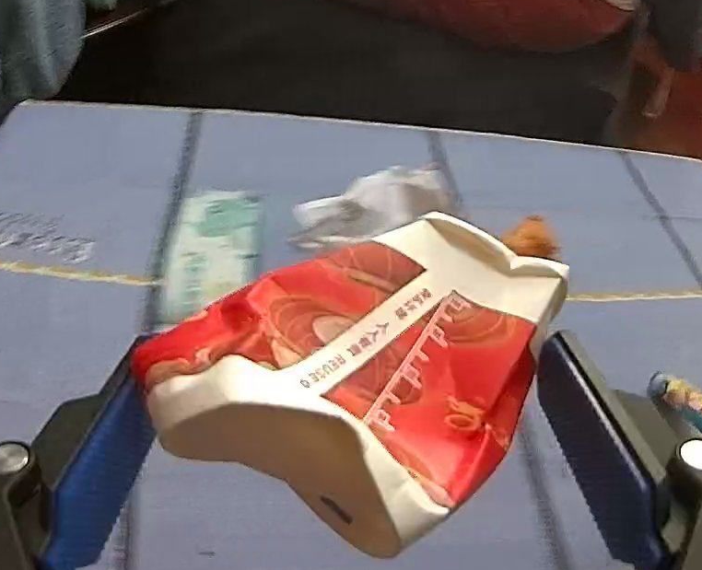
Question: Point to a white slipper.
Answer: not in frame

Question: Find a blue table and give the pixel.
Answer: (25,317)

